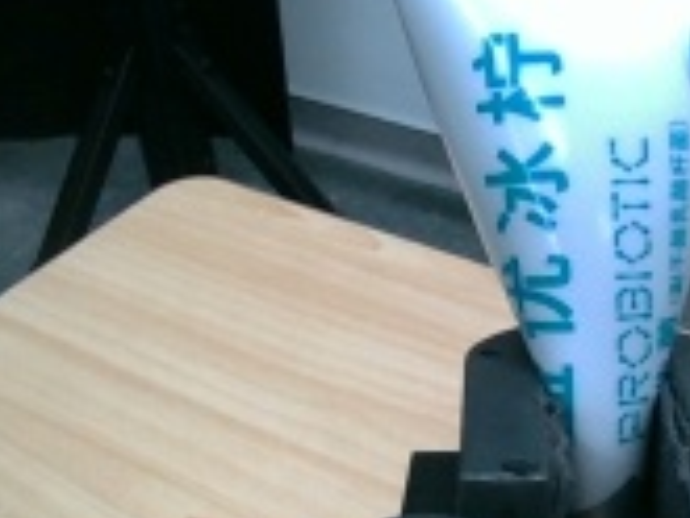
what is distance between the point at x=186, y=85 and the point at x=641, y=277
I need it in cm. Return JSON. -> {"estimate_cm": 135}
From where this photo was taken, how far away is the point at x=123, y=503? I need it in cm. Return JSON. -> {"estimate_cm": 34}
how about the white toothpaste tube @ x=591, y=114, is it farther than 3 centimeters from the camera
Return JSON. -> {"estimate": true}
